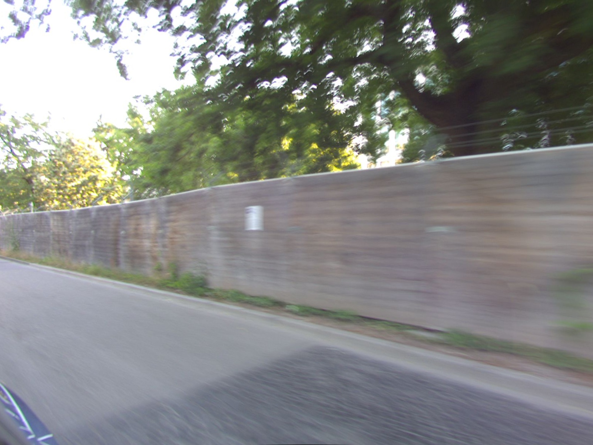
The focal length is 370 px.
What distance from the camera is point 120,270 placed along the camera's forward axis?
11.0 metres

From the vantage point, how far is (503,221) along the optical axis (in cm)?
400

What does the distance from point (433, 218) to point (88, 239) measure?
479 inches

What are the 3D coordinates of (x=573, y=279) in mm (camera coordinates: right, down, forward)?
(2716, 541, 3546)

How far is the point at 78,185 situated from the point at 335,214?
877 inches

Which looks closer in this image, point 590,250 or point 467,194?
point 590,250

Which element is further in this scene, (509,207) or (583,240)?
(509,207)

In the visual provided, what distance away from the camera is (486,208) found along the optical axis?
4099 millimetres

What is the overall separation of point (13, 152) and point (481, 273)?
3655 cm

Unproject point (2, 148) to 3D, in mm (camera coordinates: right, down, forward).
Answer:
(-22533, -5527, 29123)

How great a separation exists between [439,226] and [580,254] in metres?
1.42

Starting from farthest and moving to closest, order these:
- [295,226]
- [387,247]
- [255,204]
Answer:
[255,204] → [295,226] → [387,247]

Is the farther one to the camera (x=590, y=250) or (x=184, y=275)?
(x=184, y=275)

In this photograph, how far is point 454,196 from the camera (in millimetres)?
4361

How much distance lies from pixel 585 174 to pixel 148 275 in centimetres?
950

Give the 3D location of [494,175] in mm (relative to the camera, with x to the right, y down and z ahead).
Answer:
(2195, -508, 4026)

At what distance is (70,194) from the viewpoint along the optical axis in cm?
2065

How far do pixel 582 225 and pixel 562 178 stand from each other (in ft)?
1.55

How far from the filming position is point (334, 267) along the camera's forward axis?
5496 millimetres

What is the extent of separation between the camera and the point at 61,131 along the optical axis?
33921 millimetres

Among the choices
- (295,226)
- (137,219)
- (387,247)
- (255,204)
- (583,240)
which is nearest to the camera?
(583,240)

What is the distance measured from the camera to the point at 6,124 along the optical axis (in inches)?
1167

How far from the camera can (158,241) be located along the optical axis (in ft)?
31.1
